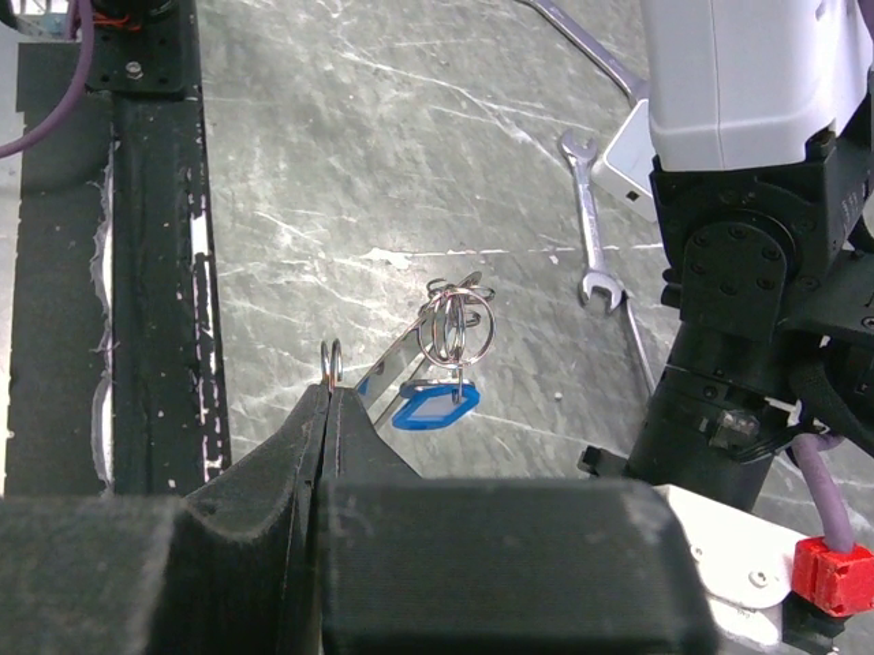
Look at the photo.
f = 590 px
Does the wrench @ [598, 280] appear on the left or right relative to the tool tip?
right
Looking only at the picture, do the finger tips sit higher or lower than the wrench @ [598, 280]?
Lower.
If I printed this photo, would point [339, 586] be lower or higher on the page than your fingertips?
Lower.
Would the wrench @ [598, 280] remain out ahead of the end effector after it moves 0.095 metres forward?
Yep.
